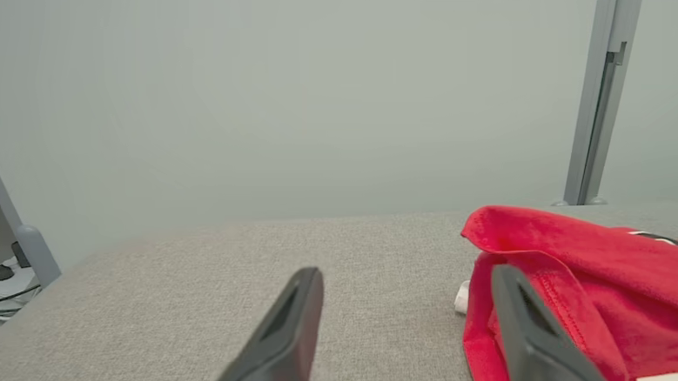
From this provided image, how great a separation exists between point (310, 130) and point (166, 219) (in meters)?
0.31

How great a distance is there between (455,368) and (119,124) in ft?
2.27

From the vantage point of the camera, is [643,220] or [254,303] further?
[643,220]

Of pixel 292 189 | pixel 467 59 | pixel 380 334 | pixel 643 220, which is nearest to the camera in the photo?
pixel 380 334

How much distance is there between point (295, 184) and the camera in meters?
0.76

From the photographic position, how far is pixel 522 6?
2.013 ft

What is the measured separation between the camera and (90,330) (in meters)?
0.33

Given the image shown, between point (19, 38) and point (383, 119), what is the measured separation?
21.19 inches

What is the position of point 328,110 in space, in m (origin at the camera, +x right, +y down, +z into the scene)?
(-0.013, -0.124, 0.707)

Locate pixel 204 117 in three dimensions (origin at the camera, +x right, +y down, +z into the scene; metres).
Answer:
(-0.206, -0.111, 0.734)

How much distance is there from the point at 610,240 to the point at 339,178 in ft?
1.86

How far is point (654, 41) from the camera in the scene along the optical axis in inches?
23.86

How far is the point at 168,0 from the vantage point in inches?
26.51

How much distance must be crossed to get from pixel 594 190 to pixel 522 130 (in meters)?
0.18

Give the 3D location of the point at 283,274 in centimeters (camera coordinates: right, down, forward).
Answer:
(-4.5, 6.9, 35.9)

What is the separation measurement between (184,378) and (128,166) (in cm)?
59.4

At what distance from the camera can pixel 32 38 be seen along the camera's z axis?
71.4 cm

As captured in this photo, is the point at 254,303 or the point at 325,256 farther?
the point at 325,256

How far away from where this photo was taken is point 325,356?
0.26 m

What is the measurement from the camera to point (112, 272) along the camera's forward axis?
41.4cm

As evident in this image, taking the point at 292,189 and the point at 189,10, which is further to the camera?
the point at 292,189

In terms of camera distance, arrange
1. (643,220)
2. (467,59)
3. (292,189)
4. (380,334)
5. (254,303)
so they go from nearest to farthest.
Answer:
(380,334), (254,303), (643,220), (467,59), (292,189)

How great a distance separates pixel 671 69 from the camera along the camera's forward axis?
615mm
